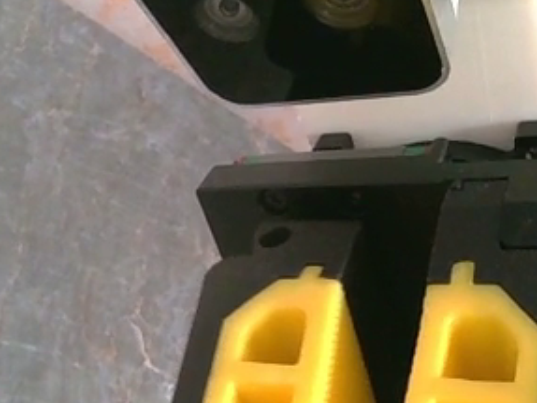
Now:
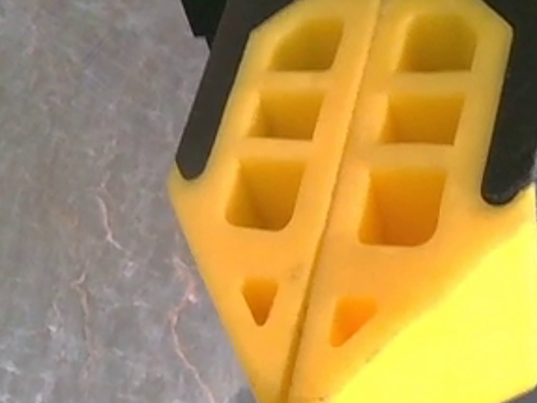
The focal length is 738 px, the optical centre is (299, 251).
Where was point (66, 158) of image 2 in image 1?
[100, 291]
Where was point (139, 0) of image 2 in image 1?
[157, 118]
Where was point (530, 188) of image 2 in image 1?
moved
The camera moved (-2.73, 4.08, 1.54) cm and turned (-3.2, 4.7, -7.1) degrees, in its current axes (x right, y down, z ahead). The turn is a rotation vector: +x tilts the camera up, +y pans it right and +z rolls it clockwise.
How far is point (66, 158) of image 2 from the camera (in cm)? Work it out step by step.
Same point in image 1: (100, 291)
Lens distortion: small
Without the rotation = (100, 291) rotated by (3.2, -4.7, 7.1) degrees = (33, 221)
Parallax in y = 221 - 158 = 63 px
Pixels from centre = 221 - 251 = -30 px
Depth = (focal length * move down - pixels from centre * move ahead) / parallax = (738 * 4.08 - (-30) * 1.54) / 63 = (3011.04 - (-46.2)) / 63 = 3057.24 / 63 = 48.5 cm
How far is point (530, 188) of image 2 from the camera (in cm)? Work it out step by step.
Same point in image 1: it moved, so can't triangulate
Depth: about 8.4 cm
